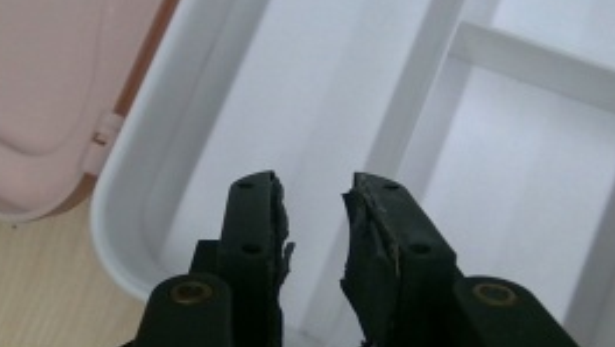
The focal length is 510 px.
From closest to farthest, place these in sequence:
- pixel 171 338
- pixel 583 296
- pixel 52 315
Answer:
1. pixel 171 338
2. pixel 583 296
3. pixel 52 315

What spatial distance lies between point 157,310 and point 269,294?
18 mm

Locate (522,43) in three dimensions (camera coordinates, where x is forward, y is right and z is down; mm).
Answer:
(153, 63, -38)

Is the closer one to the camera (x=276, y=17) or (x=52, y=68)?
(x=276, y=17)

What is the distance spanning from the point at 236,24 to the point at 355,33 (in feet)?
0.135

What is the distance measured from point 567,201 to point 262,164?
98mm

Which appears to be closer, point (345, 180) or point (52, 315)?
point (345, 180)

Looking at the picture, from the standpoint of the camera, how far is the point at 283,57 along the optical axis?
0.575 feet

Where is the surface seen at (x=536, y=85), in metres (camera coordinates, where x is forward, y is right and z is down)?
(0.169, 0.074, -0.028)

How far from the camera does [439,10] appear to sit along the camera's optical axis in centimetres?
17.5

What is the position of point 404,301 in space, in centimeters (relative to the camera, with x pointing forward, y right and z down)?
(7.8, 1.5, 2.0)

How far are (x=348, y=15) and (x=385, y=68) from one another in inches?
0.90

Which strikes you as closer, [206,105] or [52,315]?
[206,105]

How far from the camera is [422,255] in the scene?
7.8 centimetres

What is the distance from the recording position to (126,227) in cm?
15.5

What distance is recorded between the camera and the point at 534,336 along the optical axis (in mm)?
65

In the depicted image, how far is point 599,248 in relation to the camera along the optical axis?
0.529 feet

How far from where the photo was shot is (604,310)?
0.157 m

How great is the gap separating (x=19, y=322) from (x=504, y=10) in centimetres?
28.1

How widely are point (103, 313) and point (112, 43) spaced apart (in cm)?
15.3

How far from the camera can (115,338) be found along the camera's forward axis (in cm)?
26.5

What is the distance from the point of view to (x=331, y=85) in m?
0.173

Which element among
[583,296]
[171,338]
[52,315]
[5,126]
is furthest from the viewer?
[52,315]
